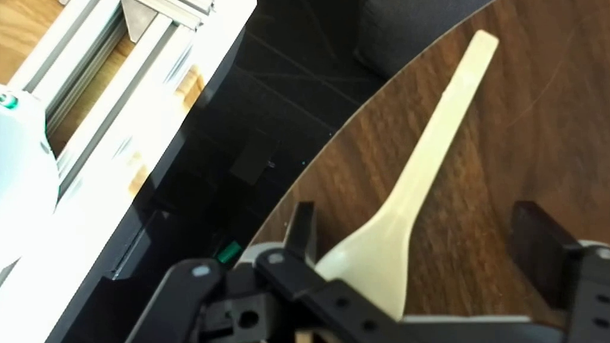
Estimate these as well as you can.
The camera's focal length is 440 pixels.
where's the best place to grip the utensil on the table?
around the middle of its handle
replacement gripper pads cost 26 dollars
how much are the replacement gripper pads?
they cost 26 dollars.
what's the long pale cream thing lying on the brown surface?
it's a spoon.
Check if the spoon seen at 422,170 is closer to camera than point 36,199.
Yes
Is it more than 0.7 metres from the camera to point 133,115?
No
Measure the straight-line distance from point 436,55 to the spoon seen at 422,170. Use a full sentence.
The actual distance between point 436,55 and the spoon seen at 422,170 is close to 0.051 metres.
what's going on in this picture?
a pale spoon lies on a dark wood-grain round table, with black gripper parts along the bottom edge and a metal frame off to the left.
